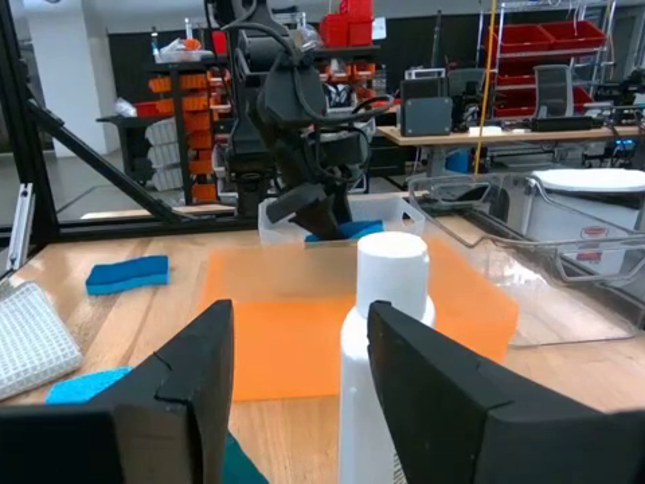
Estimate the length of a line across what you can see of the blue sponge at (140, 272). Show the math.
True span ~ 10.7 cm
Opposite edges: (87, 282), (169, 268)
Apparent span = sqrt((169 - 87)**2 + (282 - 268)**2) = 83 px
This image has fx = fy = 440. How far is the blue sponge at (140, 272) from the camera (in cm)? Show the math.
Distance from the camera = focal length * true span / apparent span = 440 * 10.7 / 83 = 56.7 cm
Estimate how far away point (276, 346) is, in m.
0.323
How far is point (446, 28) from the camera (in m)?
3.638
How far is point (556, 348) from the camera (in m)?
0.387
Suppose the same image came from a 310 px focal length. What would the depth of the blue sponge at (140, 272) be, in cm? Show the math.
Distance from the camera = focal length * true span / apparent span = 310 * 10.7 / 83 = 40.0 cm
